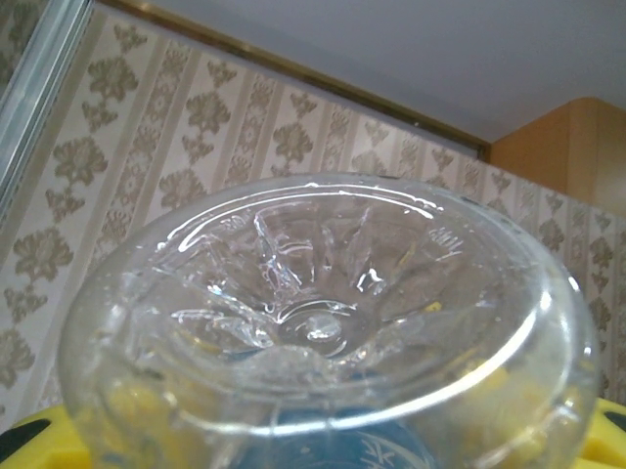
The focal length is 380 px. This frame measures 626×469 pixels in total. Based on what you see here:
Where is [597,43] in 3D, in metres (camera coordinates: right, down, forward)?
(1.291, -0.883, 1.736)

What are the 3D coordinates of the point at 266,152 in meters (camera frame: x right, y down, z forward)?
(-0.080, -0.133, 0.615)

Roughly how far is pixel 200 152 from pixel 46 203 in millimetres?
216

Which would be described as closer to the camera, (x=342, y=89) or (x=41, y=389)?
(x=41, y=389)

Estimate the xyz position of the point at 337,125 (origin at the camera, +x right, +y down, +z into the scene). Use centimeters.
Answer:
(3.8, -19.1, 66.4)

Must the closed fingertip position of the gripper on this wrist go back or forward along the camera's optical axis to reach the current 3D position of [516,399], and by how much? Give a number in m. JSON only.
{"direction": "back", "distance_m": 0.023}

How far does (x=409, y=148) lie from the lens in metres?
0.704

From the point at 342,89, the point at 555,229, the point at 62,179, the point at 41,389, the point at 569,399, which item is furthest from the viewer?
the point at 342,89

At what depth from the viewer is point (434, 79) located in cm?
214.4

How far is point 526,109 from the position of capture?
223.1 centimetres

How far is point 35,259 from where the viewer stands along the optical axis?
492mm

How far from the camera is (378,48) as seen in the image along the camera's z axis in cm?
201.5

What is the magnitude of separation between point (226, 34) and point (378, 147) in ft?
6.091

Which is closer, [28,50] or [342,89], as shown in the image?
[28,50]

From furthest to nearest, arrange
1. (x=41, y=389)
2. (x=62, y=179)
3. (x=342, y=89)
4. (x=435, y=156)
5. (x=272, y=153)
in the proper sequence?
(x=342, y=89) > (x=435, y=156) > (x=272, y=153) > (x=62, y=179) > (x=41, y=389)

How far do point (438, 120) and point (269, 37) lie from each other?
118.9cm

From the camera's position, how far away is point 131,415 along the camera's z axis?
0.234ft

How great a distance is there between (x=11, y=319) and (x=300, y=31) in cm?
196.8

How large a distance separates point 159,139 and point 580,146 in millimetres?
2156

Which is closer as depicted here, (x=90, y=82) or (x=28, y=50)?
(x=28, y=50)

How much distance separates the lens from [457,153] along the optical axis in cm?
73.8

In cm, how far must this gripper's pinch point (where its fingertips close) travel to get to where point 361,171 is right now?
59.4

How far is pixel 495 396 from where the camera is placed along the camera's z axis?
0.234 ft

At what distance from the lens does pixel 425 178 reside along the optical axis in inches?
27.75

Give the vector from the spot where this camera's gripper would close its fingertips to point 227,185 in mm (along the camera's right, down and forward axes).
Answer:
(-139, -111, 492)

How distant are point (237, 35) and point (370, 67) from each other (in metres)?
0.771

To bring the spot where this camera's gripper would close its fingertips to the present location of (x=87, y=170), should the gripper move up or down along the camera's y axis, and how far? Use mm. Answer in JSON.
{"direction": "up", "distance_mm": 125}
